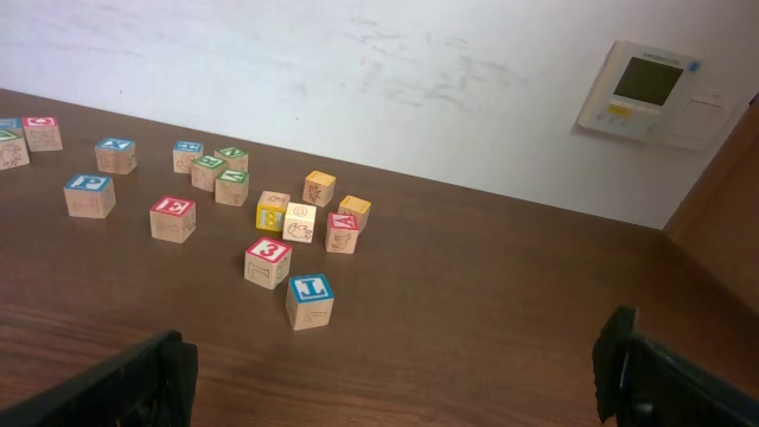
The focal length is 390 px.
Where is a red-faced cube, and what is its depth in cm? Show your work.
Position in the image: (172, 212)
Edge pixels: (172, 197), (172, 241)
Apparent size = 241 - 197 = 44 px
True size ≈ 4.2 cm
Distance = focal length · true size / apparent size = 390 · 4.2 / 44 = 37.2 cm
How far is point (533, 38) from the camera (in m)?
0.530
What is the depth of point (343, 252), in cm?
41.0
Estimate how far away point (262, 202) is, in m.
0.401
